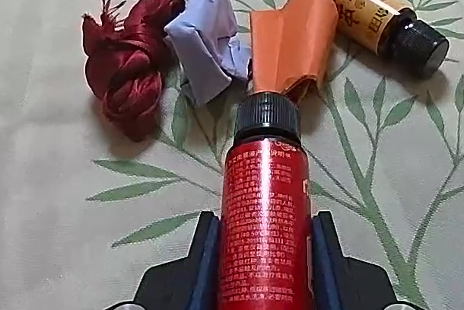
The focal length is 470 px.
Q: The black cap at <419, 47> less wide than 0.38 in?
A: no
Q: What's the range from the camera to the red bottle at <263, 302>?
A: approx. 9.3 cm
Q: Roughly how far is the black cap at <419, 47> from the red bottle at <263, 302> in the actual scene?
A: approx. 11.5 cm
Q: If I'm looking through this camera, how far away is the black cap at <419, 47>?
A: approx. 17.0 cm
